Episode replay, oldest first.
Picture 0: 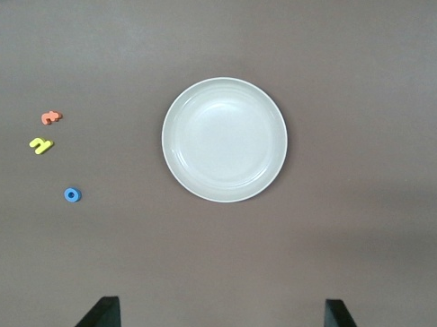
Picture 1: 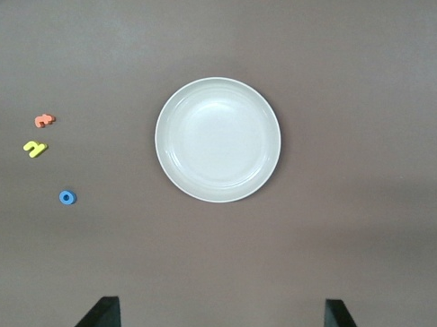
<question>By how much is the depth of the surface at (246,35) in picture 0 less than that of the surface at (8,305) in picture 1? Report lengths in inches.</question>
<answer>6.0</answer>
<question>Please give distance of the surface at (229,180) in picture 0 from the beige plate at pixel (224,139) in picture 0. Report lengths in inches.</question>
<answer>2.7</answer>
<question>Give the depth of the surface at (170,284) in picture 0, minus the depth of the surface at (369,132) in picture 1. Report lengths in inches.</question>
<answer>4.0</answer>
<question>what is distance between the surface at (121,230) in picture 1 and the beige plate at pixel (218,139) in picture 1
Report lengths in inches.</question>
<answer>9.6</answer>
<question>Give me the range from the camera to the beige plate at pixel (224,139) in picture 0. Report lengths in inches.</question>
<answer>22.6</answer>
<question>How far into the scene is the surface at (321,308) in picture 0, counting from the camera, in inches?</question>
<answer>24.1</answer>
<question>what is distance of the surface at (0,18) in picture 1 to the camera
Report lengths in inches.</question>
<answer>23.2</answer>
